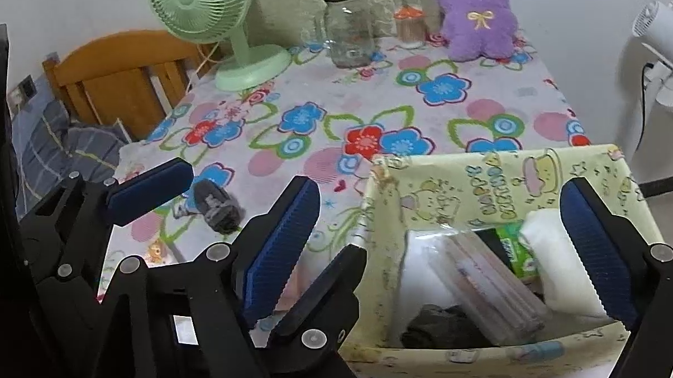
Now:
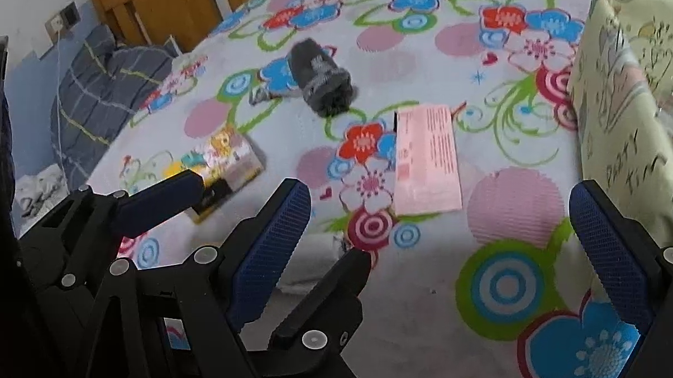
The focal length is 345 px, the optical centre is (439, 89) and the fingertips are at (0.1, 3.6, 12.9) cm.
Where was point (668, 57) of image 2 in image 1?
[455, 202]
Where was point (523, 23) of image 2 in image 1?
[377, 146]
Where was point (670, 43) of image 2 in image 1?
[453, 192]
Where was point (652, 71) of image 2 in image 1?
[442, 211]
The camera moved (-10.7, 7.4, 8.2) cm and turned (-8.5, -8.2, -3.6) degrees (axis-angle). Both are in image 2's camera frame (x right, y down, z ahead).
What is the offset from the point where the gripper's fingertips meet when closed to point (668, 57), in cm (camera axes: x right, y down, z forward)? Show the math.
In image 1: (455, 202)
Lens distortion: too large to triangulate
Depth by eye ~ 19.4 cm
Right of the camera ~ 15.4 cm
Down from the camera ~ -2.1 cm
Offset = (right, down, depth) - fingertips = (15.4, -2.1, 19.4) - (0.1, 3.6, 12.9) = (15.3, -5.7, 6.5) cm
Between the fingers? no
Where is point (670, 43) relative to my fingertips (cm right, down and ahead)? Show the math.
In image 1: (453, 192)
Lens distortion: too large to triangulate
Depth by eye ~ 18.8 cm
Right of the camera ~ 15.2 cm
Down from the camera ~ -3.0 cm
Offset = (right, down, depth) - fingertips = (15.2, -3.0, 18.8) - (0.1, 3.6, 12.9) = (15.1, -6.6, 5.9) cm
Between the fingers? no
